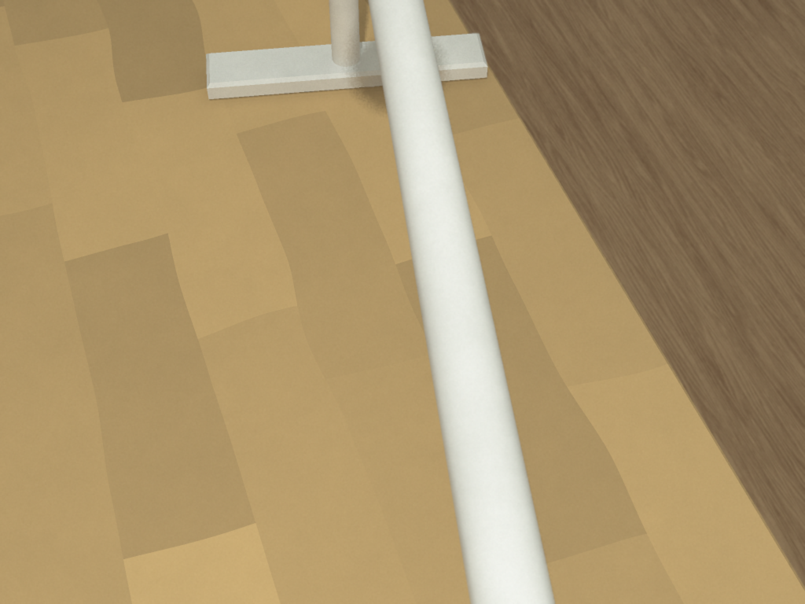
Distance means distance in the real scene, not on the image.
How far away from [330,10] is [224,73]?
2.82 inches

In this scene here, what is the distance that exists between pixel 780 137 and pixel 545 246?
44.26 inches

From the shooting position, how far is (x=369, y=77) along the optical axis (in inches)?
25.61

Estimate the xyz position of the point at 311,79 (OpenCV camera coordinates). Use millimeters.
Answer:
(-51, -126, 647)

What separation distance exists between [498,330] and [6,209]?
0.870 ft

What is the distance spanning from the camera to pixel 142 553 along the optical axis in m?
0.48

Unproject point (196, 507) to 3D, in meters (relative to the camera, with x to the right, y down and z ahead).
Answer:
(-0.088, 0.088, 0.489)

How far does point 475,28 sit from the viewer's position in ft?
5.70

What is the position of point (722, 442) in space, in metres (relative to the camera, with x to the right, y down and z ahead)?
(0.359, 0.157, 1.282)

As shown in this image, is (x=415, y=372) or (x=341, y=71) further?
(x=341, y=71)

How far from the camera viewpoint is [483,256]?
578 mm

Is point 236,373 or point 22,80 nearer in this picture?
point 236,373

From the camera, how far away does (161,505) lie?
0.49m

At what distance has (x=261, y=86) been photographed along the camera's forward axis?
25.44 inches

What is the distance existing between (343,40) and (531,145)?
4.70 inches

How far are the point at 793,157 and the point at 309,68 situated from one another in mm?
1091

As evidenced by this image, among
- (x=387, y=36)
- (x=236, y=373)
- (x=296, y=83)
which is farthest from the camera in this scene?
(x=296, y=83)

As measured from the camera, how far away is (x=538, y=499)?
492 millimetres

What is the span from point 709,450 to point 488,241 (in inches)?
6.09

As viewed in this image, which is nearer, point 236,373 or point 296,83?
point 236,373

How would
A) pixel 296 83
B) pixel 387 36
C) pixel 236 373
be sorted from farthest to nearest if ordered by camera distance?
pixel 296 83
pixel 236 373
pixel 387 36

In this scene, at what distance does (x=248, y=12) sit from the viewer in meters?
0.70

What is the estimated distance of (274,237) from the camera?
1.923ft
